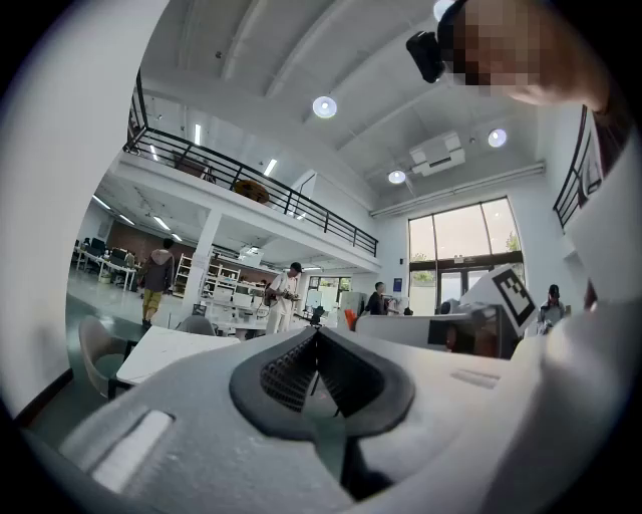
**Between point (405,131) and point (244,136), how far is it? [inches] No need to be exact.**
It's about 213in.

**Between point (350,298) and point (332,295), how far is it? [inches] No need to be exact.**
It's about 63in.

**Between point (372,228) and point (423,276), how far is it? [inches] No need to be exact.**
It's about 105in.

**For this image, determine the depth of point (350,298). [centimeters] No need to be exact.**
550cm, roughly.

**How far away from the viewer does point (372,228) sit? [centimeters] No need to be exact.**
Maybe 586cm.

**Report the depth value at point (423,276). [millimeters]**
Maybe 4334mm.

